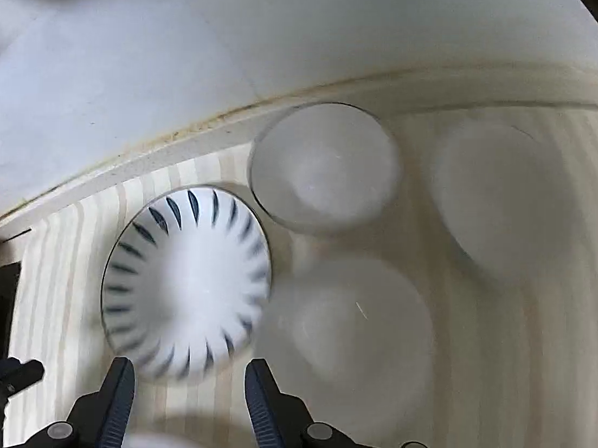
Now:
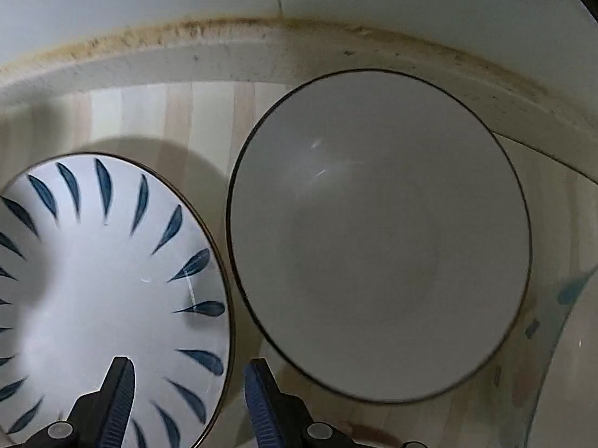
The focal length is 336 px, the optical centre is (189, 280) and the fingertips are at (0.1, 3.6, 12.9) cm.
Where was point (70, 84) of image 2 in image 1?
[165, 160]
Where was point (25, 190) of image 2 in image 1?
[146, 220]
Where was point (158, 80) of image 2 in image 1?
[212, 150]
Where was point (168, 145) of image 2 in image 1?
[224, 182]
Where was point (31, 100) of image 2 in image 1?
[140, 173]
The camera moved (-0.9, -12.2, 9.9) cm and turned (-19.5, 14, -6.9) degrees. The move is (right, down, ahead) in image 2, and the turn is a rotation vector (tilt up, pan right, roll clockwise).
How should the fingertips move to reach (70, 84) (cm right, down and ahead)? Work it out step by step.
Same point in image 1: (165, 160)
Lens distortion: too large to triangulate
Depth by eye ≈ 16.3 cm
Right of the camera ≈ -7.0 cm
Down from the camera ≈ -11.5 cm
Offset = (right, down, depth) - fingertips = (-7.0, -11.5, 16.3) - (0.1, 3.6, 12.9) = (-7.1, -15.1, 3.4) cm
Between the fingers? no
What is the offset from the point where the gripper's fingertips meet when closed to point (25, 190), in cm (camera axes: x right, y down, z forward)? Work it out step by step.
Same point in image 1: (146, 220)
Lens distortion: large, but it mostly cancels out here
Without the rotation = (146, 220) rotated by (19.5, -14, 6.9) degrees = (62, 68)
Shift in y = 68 - 190 = -122 px
Pixels from centre = 68 - 280 = -212 px
Depth = (focal length × move down - pixels from centre × move ahead) / shift = (336 × (-12.2) - (-212) × 9.9) / (-122) = (-4099.2 - (-2098.8)) / (-122) = -2000.4 / (-122) = 16.4 cm
Right of the camera ≈ -9.0 cm
Down from the camera ≈ -4.9 cm
Offset = (right, down, depth) - fingertips = (-9.0, -4.9, 16.4) - (0.1, 3.6, 12.9) = (-9.1, -8.5, 3.5) cm
Between the fingers? no
